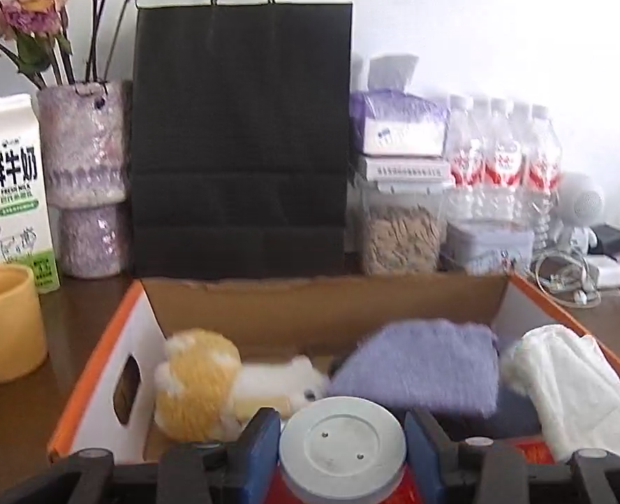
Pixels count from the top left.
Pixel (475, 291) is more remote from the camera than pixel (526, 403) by 16 centimeters.
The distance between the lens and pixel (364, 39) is 66 centimeters.
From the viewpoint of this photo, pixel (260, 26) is 56 centimeters away.
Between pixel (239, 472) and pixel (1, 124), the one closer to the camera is pixel (239, 472).
